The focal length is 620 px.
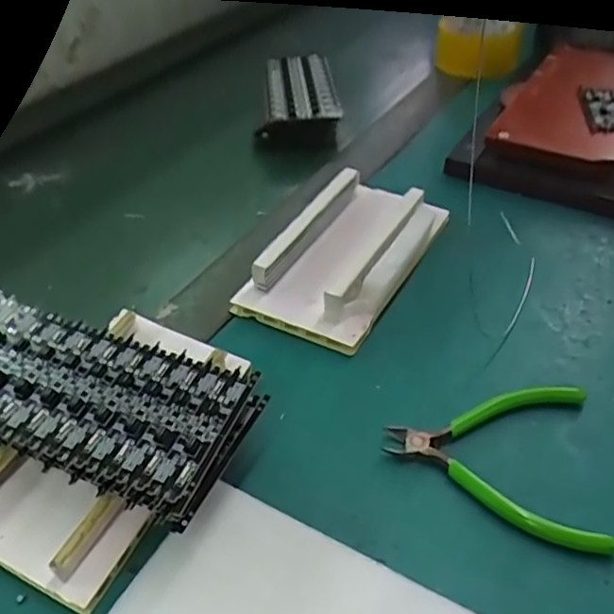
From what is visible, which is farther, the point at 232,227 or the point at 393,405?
the point at 232,227

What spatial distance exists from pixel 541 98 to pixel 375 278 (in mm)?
301

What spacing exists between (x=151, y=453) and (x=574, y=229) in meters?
0.377

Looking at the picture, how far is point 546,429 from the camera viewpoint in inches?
13.84

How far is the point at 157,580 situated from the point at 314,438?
11.1 cm

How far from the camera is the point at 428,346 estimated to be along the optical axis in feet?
1.345

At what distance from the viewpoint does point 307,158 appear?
24.13 inches

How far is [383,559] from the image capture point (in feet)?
0.985

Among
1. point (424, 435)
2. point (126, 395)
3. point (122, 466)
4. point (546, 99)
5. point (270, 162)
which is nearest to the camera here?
point (122, 466)

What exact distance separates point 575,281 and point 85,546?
1.158 ft

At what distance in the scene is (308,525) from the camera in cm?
30.1

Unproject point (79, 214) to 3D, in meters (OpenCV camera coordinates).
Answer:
(-0.205, -0.083, 0.562)

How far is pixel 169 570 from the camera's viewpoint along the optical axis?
0.288 metres

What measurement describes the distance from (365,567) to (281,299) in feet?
0.614

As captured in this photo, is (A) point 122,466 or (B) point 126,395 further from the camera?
(B) point 126,395

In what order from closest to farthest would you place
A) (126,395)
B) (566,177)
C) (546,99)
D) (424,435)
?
1. (126,395)
2. (424,435)
3. (566,177)
4. (546,99)

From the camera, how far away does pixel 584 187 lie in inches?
19.57

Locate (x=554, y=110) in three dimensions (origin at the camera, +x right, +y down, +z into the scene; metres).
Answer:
(0.230, -0.182, 0.578)

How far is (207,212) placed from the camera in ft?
1.747

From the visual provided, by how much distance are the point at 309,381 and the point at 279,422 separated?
0.037 meters

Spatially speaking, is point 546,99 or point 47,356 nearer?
point 47,356

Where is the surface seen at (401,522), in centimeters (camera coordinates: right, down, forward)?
(4.8, 10.8, 31.2)

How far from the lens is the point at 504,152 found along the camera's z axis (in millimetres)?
517
